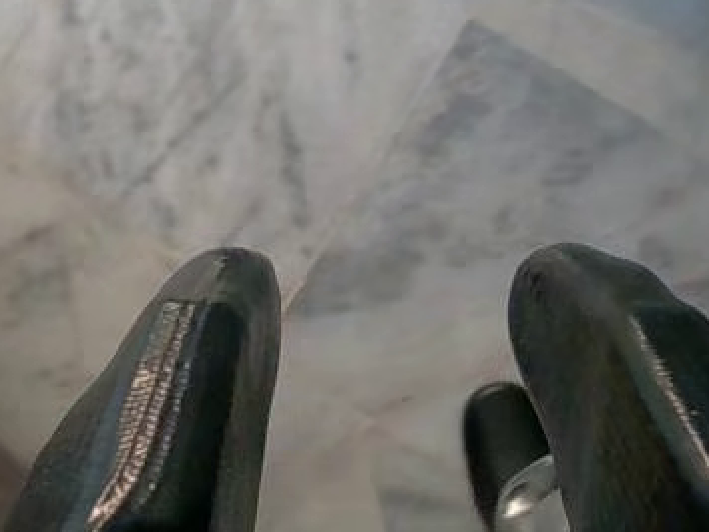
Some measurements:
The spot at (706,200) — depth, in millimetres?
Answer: 632 millimetres
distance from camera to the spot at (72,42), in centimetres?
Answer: 67.1 centimetres
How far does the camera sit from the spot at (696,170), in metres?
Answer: 0.631 metres
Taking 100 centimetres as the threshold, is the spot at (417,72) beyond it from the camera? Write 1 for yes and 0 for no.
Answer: 0
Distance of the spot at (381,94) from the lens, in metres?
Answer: 0.650 metres
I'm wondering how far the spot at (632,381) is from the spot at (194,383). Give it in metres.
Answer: 0.038 metres
